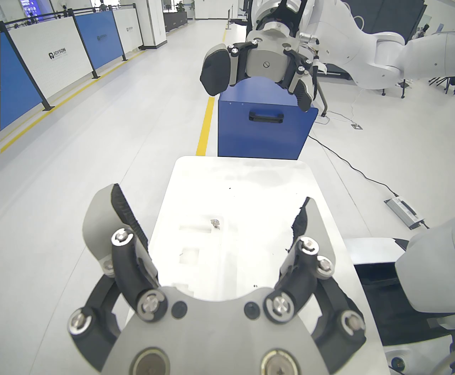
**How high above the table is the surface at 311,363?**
approx. 0.419 m

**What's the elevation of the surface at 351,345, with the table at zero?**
approx. 0.413 m

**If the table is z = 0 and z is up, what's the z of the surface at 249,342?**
approx. 0.420 m

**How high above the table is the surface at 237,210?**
approx. 0.000 m

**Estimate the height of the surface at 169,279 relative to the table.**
approx. 0.030 m

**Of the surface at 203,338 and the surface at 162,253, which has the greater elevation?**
the surface at 203,338

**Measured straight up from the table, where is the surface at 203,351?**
approx. 0.420 m

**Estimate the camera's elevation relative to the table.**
approx. 0.486 m

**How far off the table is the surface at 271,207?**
approx. 0.000 m

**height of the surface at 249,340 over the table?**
approx. 0.420 m

